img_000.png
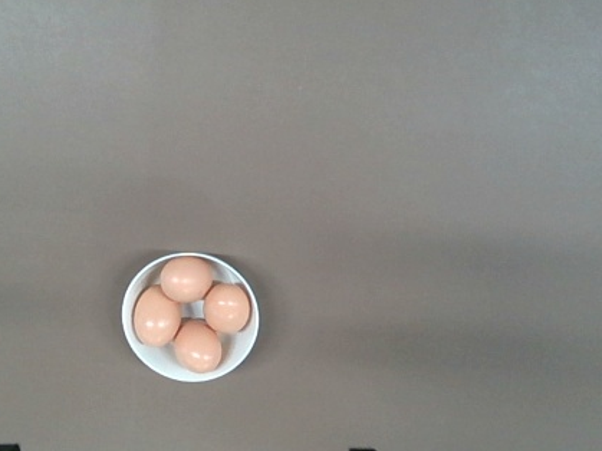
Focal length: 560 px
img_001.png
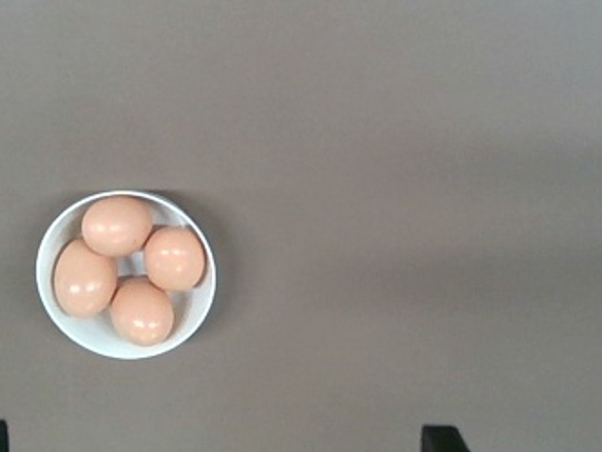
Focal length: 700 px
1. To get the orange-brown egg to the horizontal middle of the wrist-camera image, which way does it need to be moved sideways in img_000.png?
right
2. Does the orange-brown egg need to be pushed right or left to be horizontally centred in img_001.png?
right
